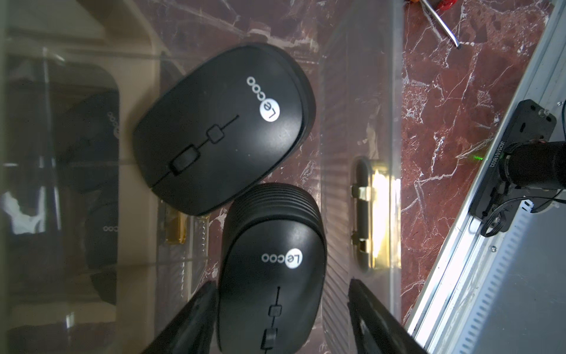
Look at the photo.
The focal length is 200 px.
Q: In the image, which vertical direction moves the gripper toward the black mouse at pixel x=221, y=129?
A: up
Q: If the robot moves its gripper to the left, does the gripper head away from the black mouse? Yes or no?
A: No.
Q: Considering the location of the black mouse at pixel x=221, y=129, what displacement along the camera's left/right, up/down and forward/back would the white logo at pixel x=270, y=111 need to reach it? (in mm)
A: 22 left, 8 down and 1 back
